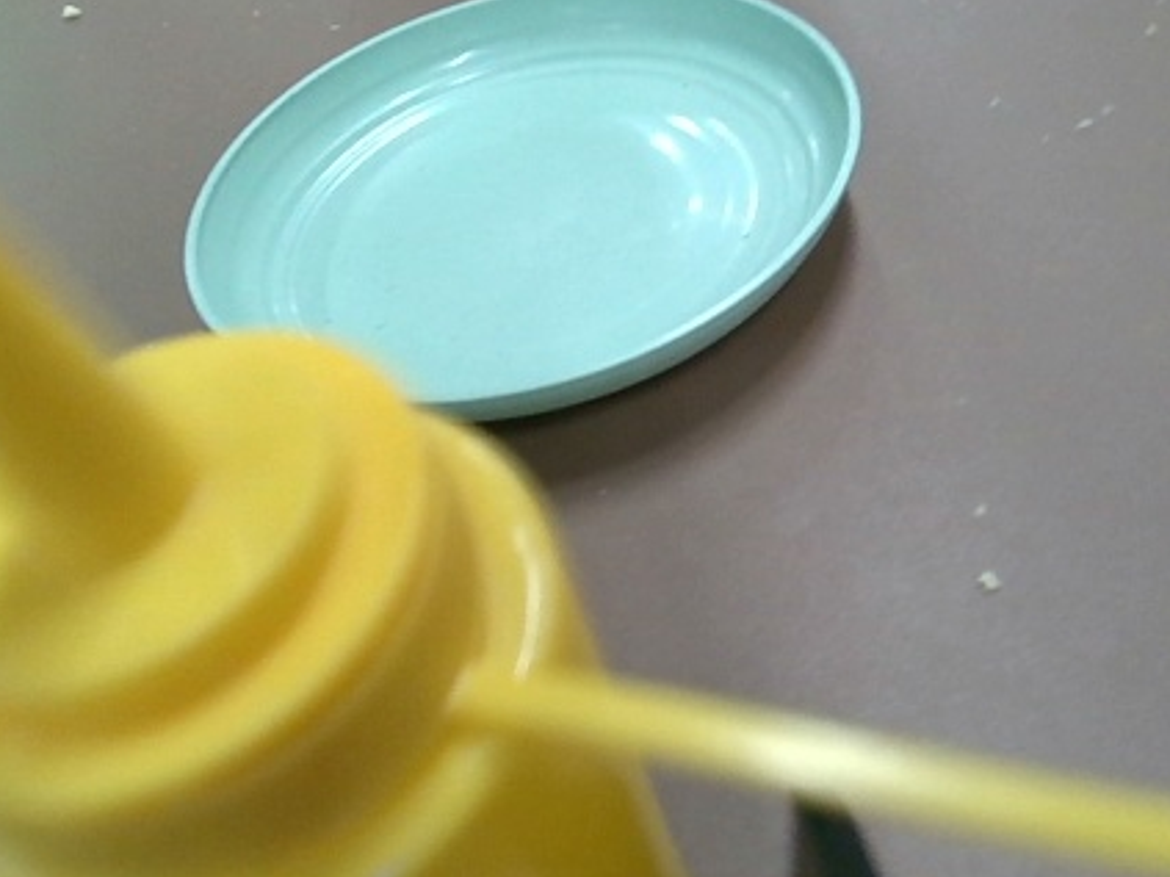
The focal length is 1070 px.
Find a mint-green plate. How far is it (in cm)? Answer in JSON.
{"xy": [537, 189], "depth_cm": 33.3}
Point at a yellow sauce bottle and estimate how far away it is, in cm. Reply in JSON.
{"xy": [181, 629], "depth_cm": 6.3}
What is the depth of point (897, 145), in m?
0.324
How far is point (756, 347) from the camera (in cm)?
28.0
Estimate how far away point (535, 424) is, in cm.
27.6
